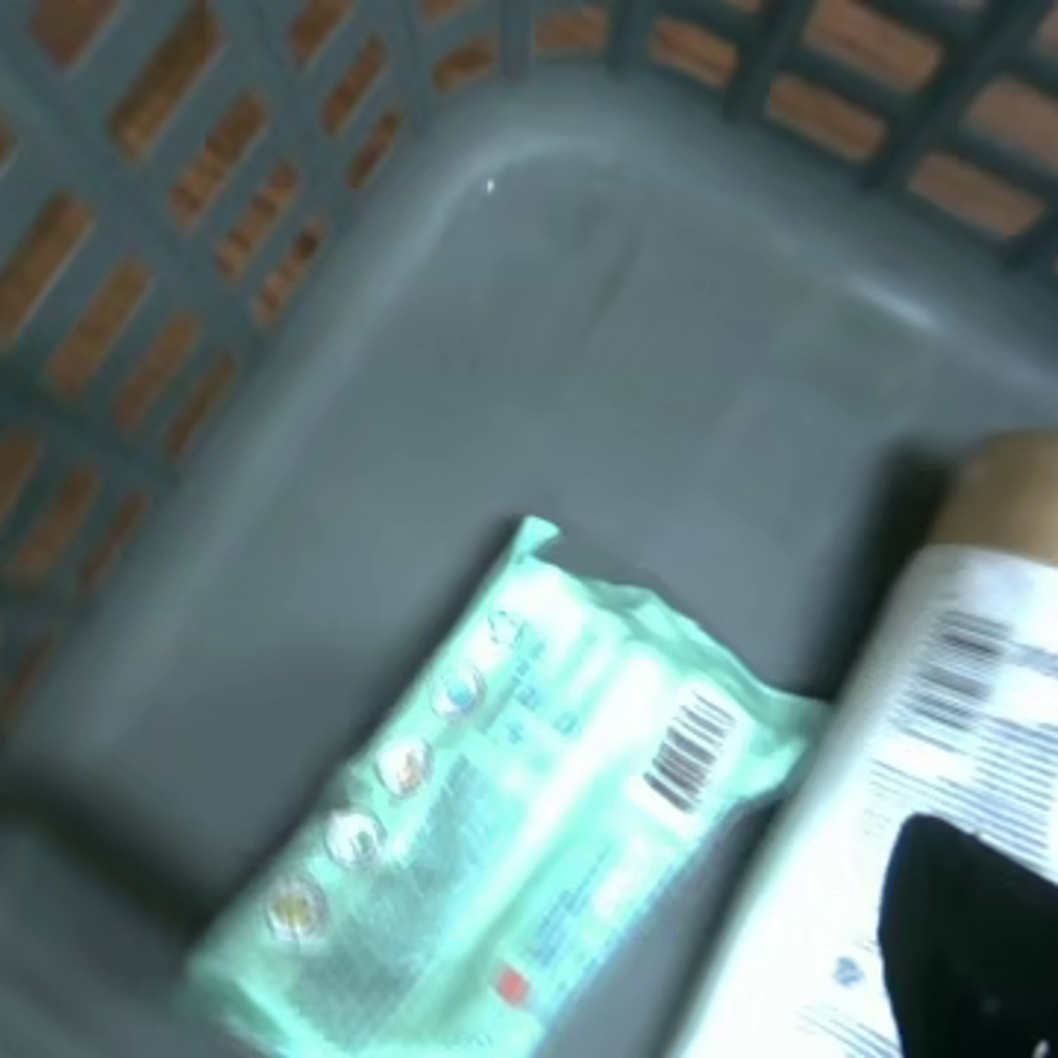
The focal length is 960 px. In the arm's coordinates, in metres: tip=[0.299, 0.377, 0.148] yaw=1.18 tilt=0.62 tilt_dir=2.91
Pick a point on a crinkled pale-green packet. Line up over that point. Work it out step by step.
Crinkled pale-green packet: at (574, 747)
Where the gripper would land: (451, 767)
Gap right in the picture: about 0.026 m
Gap up in the picture: about 0.004 m
Picture right, in the arm's axes = (cos(yaw), sin(yaw)) = (cos(1.18), sin(1.18)) = (0.381, 0.925)
Picture up, in the arm's axes = (-sin(yaw), cos(yaw)) = (-0.925, 0.381)
Move = gap right * picture right + gap up * picture up = 0.026 * (0.381, 0.925) + 0.004 * (-0.925, 0.381) = (0.006, 0.026) m
Target = tip + move = (0.299, 0.377) + (0.006, 0.026) = (0.305, 0.403) m
Distance to move = sqrt(0.006^2 + 0.026^2) = 0.027 m
Lined up to begin with (within 0.02 m)? 0.027 >= 0.02, so no
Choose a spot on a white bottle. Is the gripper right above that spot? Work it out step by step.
White bottle: at (1035, 656)
Where the gripper would land: (451, 767)
Gap right in the picture: about 0.107 m
Gap up in the picture: about 0.024 m
Picture right, in the arm's axes = (cos(yaw), sin(yaw)) = (cos(1.18), sin(1.18)) = (0.381, 0.925)
Picture up, in the arm's axes = (-sin(yaw), cos(yaw)) = (-0.925, 0.381)
Move = gap right * picture right + gap up * picture up = 0.107 * (0.381, 0.925) + 0.024 * (-0.925, 0.381) = (0.019, 0.108) m
Target = tip + move = (0.299, 0.377) + (0.019, 0.108) = (0.318, 0.485) m
Distance to move = sqrt(0.019^2 + 0.108^2) = 0.110 m
Lined up (within 0.02 m)? 0.110 >= 0.02, so no
